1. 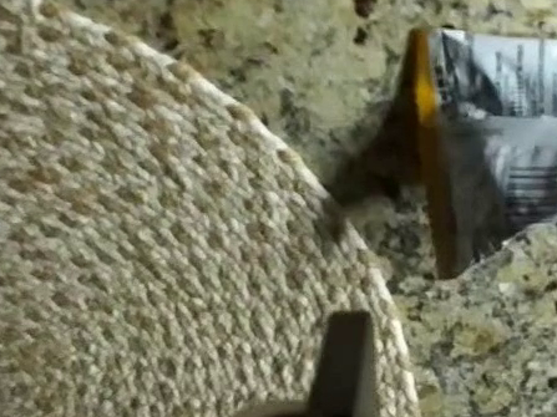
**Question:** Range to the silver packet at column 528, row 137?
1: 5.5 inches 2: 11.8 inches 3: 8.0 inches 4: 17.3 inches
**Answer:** 2: 11.8 inches

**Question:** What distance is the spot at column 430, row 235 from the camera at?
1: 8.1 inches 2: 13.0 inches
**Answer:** 2: 13.0 inches

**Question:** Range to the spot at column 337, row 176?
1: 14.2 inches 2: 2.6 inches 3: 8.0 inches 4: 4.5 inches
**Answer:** 1: 14.2 inches

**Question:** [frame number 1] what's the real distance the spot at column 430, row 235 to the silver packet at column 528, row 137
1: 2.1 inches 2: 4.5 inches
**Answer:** 1: 2.1 inches

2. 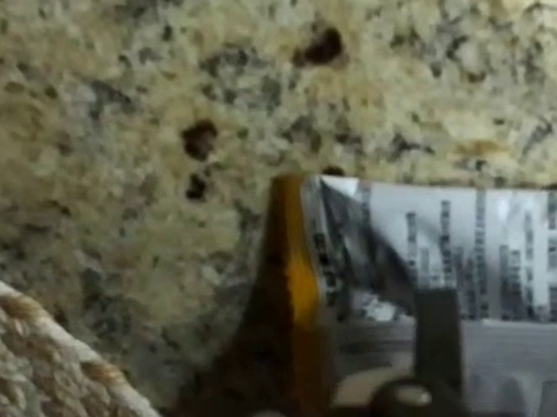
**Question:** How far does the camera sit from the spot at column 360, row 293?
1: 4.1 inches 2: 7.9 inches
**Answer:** 2: 7.9 inches

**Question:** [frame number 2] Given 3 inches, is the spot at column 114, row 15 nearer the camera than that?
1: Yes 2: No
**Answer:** 2: No

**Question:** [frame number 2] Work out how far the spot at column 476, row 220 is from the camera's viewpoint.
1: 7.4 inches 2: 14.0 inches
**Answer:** 1: 7.4 inches

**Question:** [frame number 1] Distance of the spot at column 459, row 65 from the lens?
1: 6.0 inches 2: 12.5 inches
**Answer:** 2: 12.5 inches

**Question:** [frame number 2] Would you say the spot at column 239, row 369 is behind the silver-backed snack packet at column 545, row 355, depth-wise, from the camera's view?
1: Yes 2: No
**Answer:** 1: Yes

